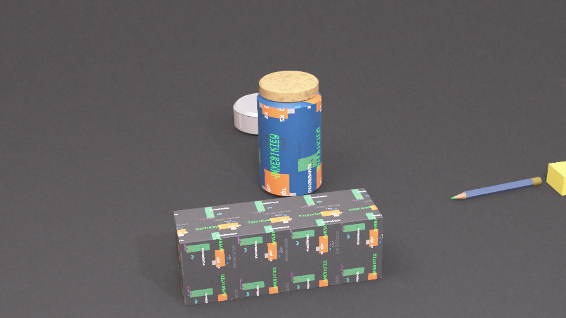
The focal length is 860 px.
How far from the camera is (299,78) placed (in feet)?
3.308

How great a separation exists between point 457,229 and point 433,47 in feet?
2.085

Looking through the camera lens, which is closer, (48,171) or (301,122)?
(301,122)

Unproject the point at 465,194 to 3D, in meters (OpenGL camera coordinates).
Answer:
(0.217, -0.042, -1.018)

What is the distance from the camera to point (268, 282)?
84.9cm

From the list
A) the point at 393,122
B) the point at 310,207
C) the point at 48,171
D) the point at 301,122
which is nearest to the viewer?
the point at 310,207

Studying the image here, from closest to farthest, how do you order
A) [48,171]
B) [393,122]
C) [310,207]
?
[310,207] < [48,171] < [393,122]

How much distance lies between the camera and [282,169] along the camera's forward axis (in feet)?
3.323

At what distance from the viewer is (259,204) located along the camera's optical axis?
87.4 cm

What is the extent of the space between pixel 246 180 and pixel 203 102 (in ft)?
0.899

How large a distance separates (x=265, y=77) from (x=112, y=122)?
33.6 centimetres

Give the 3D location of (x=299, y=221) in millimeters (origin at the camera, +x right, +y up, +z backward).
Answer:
(16, -61, -841)

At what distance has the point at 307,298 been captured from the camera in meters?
0.849

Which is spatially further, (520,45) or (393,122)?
(520,45)

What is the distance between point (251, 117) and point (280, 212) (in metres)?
0.348

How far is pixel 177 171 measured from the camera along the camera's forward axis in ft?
3.632

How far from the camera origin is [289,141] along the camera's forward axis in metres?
0.995

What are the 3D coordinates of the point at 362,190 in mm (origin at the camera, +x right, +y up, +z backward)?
(83, -33, -896)

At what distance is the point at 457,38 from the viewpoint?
1.570 metres

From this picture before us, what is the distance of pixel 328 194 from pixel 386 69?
0.585m

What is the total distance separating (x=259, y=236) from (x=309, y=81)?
24.5cm

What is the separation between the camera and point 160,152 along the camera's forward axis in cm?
115.9

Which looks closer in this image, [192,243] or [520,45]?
[192,243]
